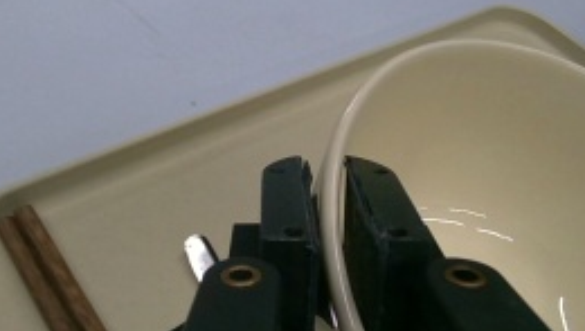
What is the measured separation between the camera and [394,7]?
335mm

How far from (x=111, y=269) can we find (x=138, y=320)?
2.2cm

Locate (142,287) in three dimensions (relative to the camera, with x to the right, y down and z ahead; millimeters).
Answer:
(-53, 43, 170)

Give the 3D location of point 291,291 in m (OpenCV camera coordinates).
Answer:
(0.000, 0.020, 0.076)

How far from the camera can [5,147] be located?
0.195 meters

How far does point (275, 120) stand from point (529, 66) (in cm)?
12.4

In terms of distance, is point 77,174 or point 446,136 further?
point 77,174

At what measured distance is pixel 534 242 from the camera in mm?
165

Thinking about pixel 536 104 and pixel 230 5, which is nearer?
pixel 536 104

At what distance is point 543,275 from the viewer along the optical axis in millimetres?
161

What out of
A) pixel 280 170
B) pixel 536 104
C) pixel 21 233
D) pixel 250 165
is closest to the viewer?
pixel 280 170

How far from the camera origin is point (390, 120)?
13.5 cm

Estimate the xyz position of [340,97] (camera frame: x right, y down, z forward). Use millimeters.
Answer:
(25, -36, 259)

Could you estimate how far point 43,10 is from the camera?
0.826ft

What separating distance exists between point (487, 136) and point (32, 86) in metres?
0.193

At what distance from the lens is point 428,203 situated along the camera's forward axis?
166 millimetres

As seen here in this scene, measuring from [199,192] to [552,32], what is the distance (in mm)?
278

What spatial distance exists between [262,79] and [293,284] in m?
0.193

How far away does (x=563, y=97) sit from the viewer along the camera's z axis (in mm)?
139

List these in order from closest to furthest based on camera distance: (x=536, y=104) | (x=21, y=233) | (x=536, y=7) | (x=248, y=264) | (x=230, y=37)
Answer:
(x=248, y=264) → (x=536, y=104) → (x=21, y=233) → (x=230, y=37) → (x=536, y=7)

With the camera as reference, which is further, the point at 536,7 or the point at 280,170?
the point at 536,7

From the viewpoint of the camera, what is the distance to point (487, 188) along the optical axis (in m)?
0.165

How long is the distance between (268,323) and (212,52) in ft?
0.723
